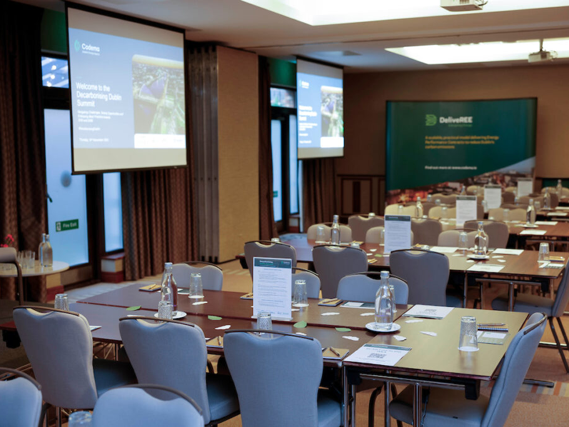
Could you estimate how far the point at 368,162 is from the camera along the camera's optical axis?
46.0 ft

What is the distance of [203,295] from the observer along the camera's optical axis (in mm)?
4093

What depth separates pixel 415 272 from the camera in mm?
4859

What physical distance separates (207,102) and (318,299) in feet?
18.7

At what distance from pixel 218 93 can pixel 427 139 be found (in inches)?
204

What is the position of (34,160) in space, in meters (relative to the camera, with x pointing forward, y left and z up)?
(6.86, 2.63, 0.55)

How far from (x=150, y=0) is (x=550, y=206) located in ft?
21.1

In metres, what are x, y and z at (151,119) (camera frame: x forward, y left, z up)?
(7.72, 1.58, 1.11)

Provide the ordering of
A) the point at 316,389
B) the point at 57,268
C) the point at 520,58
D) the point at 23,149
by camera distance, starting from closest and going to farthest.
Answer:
1. the point at 316,389
2. the point at 57,268
3. the point at 23,149
4. the point at 520,58

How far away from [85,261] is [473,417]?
6180 millimetres

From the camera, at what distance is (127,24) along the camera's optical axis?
717 cm

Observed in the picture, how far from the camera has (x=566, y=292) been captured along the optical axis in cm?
475

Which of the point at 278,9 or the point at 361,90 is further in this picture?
the point at 361,90

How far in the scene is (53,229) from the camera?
7.48m

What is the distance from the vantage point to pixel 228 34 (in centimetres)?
846

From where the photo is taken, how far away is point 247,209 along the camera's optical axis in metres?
9.90

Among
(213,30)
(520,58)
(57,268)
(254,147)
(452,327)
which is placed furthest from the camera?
(520,58)

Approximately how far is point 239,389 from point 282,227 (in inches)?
383

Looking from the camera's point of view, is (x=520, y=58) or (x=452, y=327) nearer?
(x=452, y=327)

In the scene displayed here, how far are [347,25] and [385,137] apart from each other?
553cm

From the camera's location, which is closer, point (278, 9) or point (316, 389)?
point (316, 389)

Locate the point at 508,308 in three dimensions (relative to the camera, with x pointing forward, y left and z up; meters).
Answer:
(4.90, -1.70, -0.72)

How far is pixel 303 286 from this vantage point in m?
3.66
